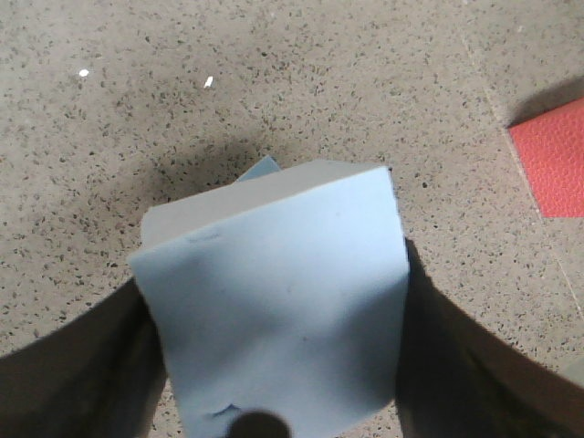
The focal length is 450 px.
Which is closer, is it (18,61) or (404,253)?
(404,253)

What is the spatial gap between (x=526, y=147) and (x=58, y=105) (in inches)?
10.24

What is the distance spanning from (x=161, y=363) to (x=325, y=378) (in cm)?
3.8

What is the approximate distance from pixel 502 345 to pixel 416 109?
0.675ft

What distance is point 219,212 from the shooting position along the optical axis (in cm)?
9.9

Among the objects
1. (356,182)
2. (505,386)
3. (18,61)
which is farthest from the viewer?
(18,61)

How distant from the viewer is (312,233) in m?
0.097

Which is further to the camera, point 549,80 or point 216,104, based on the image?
point 549,80

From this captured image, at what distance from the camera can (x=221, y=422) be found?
101mm

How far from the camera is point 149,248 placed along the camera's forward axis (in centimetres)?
8.9

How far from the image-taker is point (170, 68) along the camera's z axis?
0.775ft

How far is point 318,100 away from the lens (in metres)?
0.253

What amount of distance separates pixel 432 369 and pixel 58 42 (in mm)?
227

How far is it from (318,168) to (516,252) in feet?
0.672

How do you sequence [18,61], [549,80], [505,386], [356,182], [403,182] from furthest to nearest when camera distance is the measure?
1. [549,80]
2. [403,182]
3. [18,61]
4. [356,182]
5. [505,386]

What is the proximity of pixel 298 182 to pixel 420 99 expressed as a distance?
18.4 centimetres

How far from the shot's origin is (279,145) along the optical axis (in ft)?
0.810

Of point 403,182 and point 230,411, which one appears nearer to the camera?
point 230,411

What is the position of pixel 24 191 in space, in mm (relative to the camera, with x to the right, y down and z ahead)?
(-129, -4, 218)

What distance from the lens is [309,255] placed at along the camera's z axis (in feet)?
0.321

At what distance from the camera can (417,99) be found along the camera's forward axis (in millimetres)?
267

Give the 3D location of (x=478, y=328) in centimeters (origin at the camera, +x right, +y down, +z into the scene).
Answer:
(3.5, 2.5, 8.6)

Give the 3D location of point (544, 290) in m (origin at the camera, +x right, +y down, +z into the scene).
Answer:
(0.155, 0.057, 0.278)
